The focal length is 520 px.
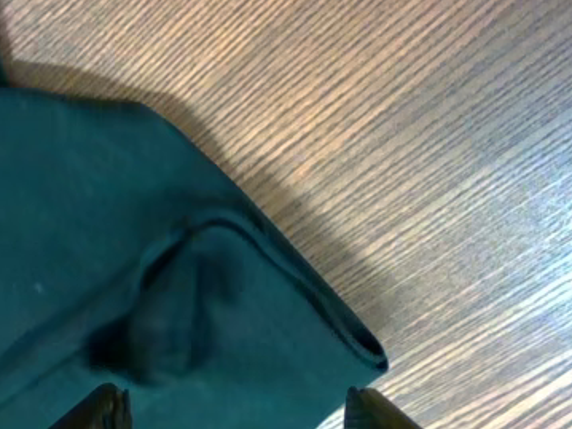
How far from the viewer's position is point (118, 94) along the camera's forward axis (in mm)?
194

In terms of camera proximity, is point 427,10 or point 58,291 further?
point 58,291

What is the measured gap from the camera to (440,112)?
19.2 cm

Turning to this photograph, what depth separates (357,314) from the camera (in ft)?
0.68

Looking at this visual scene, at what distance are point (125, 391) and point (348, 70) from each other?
157mm

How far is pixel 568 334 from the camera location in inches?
8.05

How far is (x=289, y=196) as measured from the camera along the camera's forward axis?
0.20m

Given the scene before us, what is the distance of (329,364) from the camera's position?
20.5cm

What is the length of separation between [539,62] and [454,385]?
0.406 feet

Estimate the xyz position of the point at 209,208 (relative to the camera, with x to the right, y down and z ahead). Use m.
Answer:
(-0.030, -0.002, 0.199)

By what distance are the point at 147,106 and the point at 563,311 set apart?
175 mm

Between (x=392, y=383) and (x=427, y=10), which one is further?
(x=392, y=383)

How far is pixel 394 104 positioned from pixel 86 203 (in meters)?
0.12

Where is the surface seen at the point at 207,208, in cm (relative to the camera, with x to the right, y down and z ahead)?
(-3.1, -0.2, 19.9)

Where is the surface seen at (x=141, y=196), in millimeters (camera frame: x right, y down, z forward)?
(-57, -7, 200)

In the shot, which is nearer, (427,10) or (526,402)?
(427,10)

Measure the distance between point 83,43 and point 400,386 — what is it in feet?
0.60

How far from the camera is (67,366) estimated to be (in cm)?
21.2

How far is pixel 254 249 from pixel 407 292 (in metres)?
0.06

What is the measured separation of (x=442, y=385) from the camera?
8.24 inches

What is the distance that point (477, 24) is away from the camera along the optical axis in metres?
0.19
